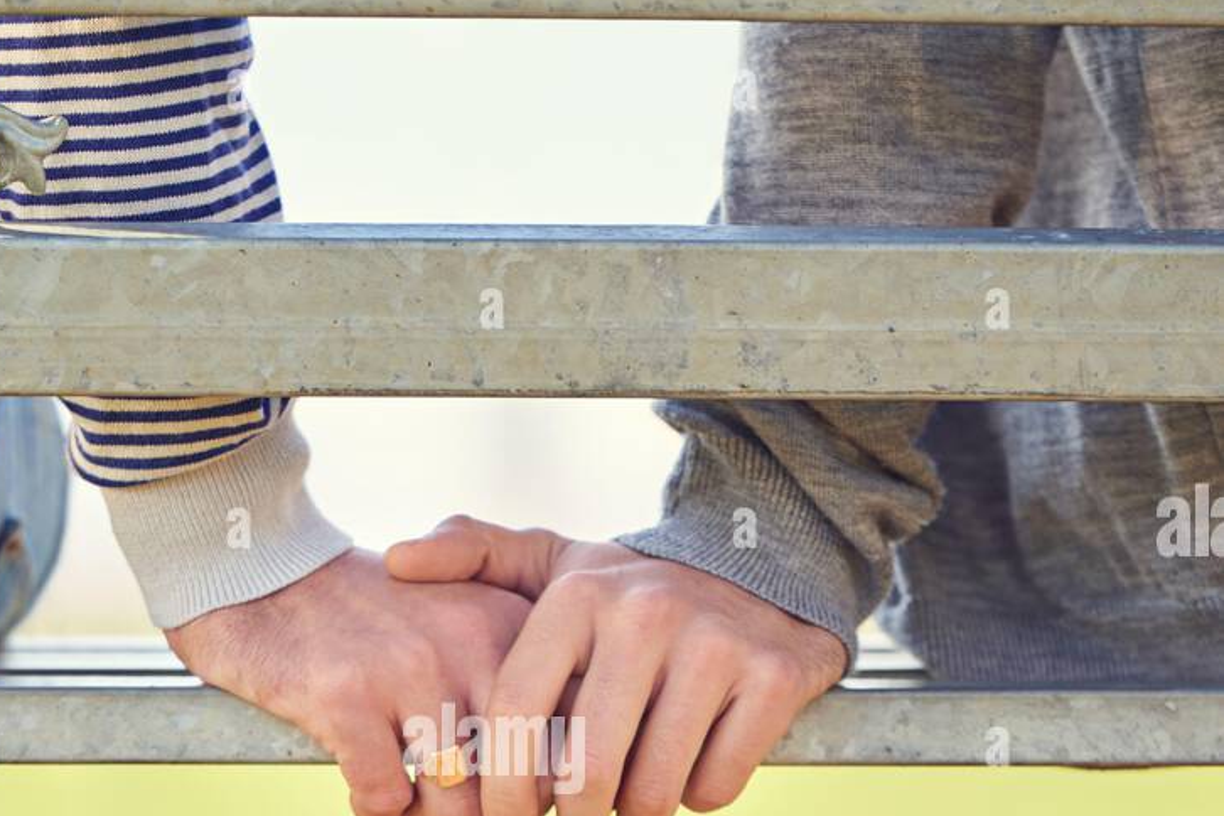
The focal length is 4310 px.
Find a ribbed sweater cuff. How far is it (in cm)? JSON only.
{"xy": [225, 528], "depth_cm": 156.4}
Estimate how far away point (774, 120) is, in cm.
163.4
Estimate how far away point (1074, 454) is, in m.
1.75
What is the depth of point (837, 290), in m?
1.41
